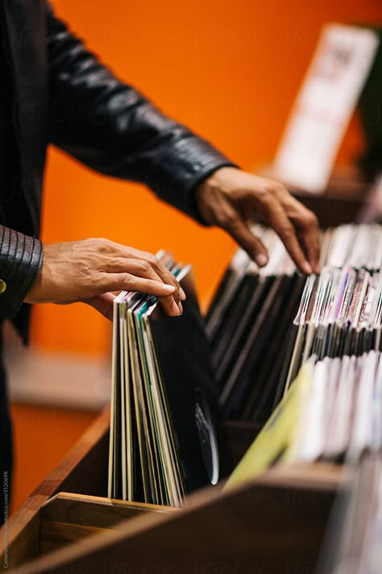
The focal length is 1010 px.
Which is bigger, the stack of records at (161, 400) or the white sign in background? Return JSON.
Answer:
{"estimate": "white sign in background"}
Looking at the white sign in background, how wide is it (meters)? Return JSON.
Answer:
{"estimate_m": 0.14}
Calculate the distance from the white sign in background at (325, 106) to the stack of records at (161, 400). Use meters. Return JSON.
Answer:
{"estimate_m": 1.41}
